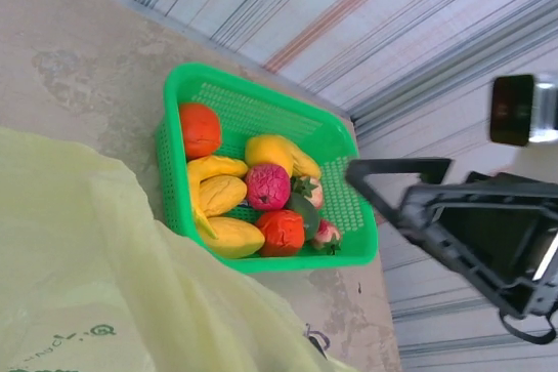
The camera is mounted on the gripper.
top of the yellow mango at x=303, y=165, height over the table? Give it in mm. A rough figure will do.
57 mm
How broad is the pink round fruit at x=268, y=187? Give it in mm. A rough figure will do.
63 mm
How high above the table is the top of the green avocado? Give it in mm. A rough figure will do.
64 mm
